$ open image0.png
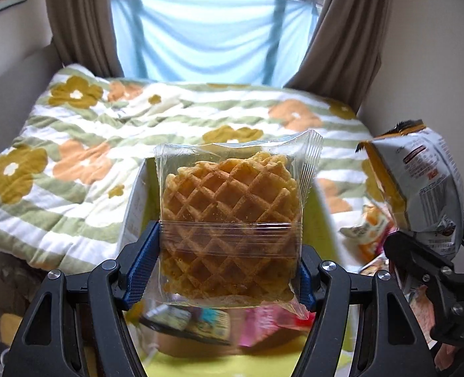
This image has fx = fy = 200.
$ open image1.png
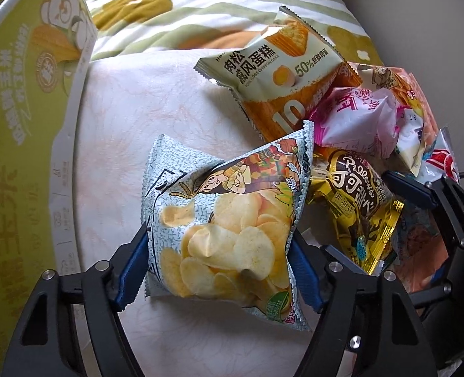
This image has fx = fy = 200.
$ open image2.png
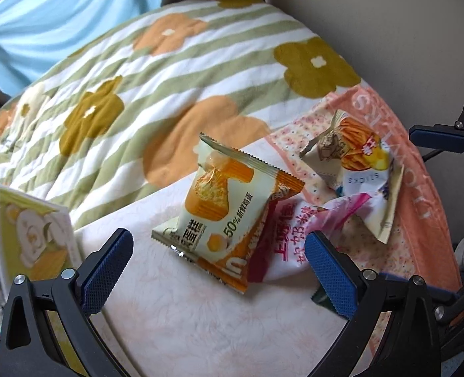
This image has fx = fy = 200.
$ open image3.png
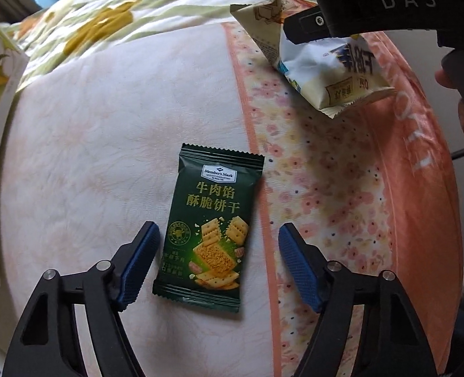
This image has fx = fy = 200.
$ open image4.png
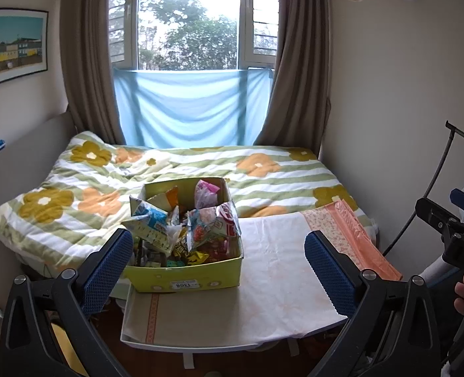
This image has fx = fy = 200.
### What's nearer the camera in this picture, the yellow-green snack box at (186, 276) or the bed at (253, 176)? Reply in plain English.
From the camera's viewpoint, the closer of the yellow-green snack box at (186, 276) and the bed at (253, 176) is the yellow-green snack box.

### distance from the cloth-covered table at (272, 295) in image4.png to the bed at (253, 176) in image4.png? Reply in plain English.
distance from the cloth-covered table at (272, 295) in image4.png to the bed at (253, 176) in image4.png is roughly 91.9 centimeters

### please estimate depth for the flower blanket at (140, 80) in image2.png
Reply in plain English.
Seen from the camera, the flower blanket at (140, 80) in image2.png lies at a depth of 54.4 centimeters.

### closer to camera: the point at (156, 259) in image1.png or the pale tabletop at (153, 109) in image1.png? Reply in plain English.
Of the two, the point at (156, 259) in image1.png and the pale tabletop at (153, 109) in image1.png, the one nearest the camera is the point at (156, 259) in image1.png.

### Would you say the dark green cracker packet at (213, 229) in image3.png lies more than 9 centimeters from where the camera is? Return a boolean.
true

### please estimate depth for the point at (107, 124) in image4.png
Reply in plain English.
The point at (107, 124) in image4.png lies at roughly 138.4 centimeters from the camera.

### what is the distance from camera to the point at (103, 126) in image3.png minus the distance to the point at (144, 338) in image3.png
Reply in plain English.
Taking the point at (144, 338) in image3.png as the reference, the point at (103, 126) in image3.png is farther away by 4.1 centimeters.

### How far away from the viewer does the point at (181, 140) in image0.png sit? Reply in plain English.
The distance from the camera to the point at (181, 140) in image0.png is 81.8 centimeters.

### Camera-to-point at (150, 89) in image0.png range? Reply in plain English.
From where the picture was taken, the point at (150, 89) in image0.png is about 96.9 centimeters away.

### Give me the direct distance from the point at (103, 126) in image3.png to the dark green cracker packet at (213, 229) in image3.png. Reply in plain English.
The point at (103, 126) in image3.png and the dark green cracker packet at (213, 229) in image3.png are 13.3 centimeters apart.

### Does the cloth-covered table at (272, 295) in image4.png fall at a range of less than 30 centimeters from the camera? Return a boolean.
false

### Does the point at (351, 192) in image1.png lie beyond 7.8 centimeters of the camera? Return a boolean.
true

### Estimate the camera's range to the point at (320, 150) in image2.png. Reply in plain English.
The range from the camera to the point at (320, 150) in image2.png is 20.0 centimeters.

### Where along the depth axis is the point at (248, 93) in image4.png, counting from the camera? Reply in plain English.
The point at (248, 93) in image4.png has a depth from the camera of 157.9 centimeters.

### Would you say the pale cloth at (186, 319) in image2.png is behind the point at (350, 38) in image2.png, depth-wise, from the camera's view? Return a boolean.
false

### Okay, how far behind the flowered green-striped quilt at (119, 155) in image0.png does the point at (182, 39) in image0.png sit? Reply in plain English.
Seen from the camera, the point at (182, 39) in image0.png lies further off than the flowered green-striped quilt at (119, 155) in image0.png by about 28.7 centimeters.

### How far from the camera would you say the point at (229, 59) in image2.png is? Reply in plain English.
The point at (229, 59) in image2.png is at a depth of 56.1 centimeters.

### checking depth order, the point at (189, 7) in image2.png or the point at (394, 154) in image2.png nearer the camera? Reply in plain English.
Of the point at (189, 7) in image2.png and the point at (394, 154) in image2.png, the one in front from the camera's view is the point at (394, 154) in image2.png.

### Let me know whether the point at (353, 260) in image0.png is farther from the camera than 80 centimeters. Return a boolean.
false

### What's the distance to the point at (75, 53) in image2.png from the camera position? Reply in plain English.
From the lens, the point at (75, 53) in image2.png is about 59.2 centimeters away.

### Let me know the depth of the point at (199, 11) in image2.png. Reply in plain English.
The point at (199, 11) in image2.png is at a depth of 65.2 centimeters.

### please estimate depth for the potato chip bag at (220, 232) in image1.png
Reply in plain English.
Seen from the camera, the potato chip bag at (220, 232) in image1.png lies at a depth of 8.5 centimeters.

